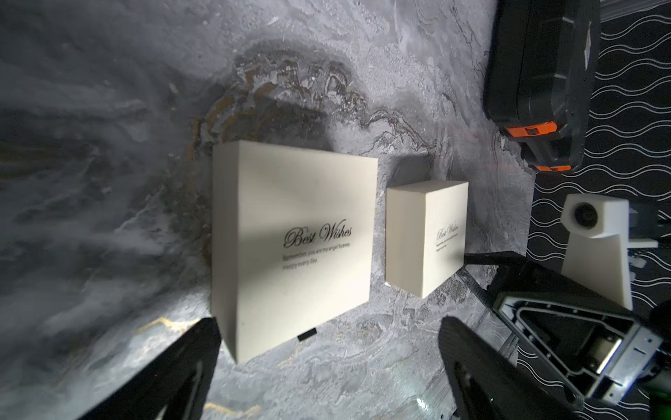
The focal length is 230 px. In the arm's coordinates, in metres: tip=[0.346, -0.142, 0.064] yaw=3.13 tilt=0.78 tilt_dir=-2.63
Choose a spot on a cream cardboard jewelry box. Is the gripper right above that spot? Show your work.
Cream cardboard jewelry box: at (294, 198)
Spot straight below the gripper: (305, 311)
Offset right in the picture ≈ -0.006 m
Offset up in the picture ≈ 0.050 m
Picture right, in the arm's axes = (cos(yaw), sin(yaw)) = (cos(3.13), sin(3.13)) = (-1.000, 0.012)
Picture up, in the arm's axes = (-sin(yaw), cos(yaw)) = (-0.012, -1.000)
Move = offset right * picture right + offset up * picture up = -0.006 * (-1.000, 0.012) + 0.050 * (-0.012, -1.000) = (0.005, -0.050) m
New position = tip + move = (0.346, -0.142) + (0.005, -0.050) = (0.351, -0.192) m
Distance to move = sqrt(0.005^2 + (-0.050)^2) = 0.050 m
Lined up (within 0.02 m)? 0.050 >= 0.02, so no
